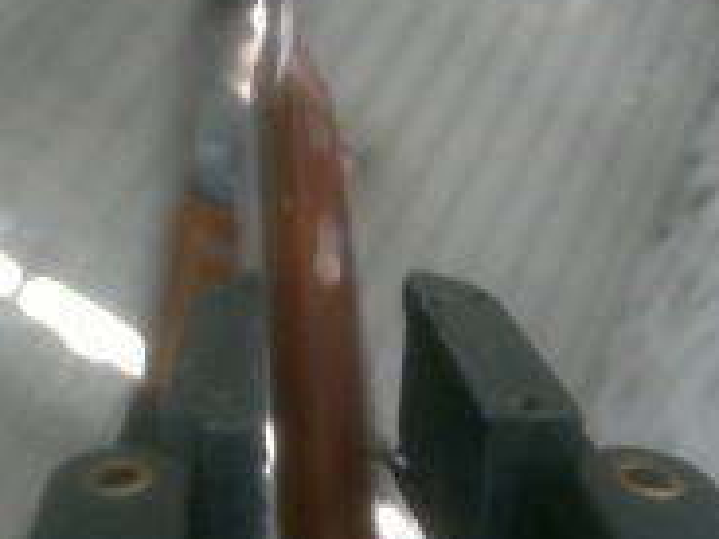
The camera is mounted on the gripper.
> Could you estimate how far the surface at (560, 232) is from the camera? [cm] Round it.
The surface at (560, 232) sits 21 cm from the camera.
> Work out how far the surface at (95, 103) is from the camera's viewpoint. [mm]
The surface at (95, 103) lies at roughly 175 mm from the camera.
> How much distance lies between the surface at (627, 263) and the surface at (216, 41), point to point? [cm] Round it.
In the real scene, the surface at (627, 263) and the surface at (216, 41) are separated by 11 cm, point to point.
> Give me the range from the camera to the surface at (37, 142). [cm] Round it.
In this image, the depth of the surface at (37, 142) is roughly 17 cm.
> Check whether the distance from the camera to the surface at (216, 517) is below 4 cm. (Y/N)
N
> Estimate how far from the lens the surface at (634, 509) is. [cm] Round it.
The surface at (634, 509) is at a depth of 7 cm.
